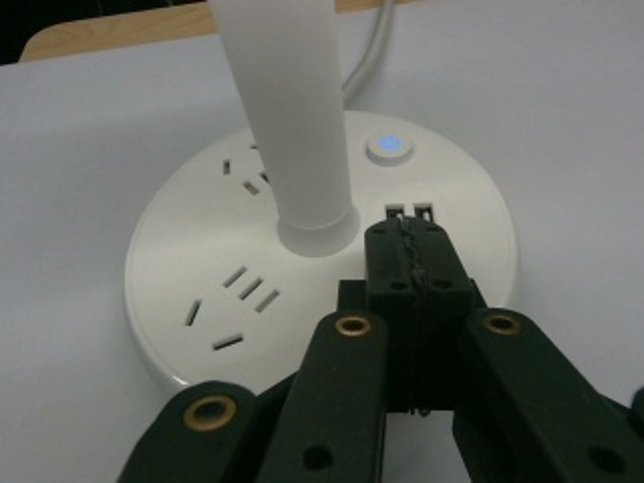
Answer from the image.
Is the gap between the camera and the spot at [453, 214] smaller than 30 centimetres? yes
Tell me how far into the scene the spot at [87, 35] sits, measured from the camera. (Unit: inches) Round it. 13 inches
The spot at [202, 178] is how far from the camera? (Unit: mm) 150 millimetres
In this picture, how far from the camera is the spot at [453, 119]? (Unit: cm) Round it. 20 centimetres
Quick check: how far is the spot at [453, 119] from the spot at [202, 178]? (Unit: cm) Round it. 12 centimetres
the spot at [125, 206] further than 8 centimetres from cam yes
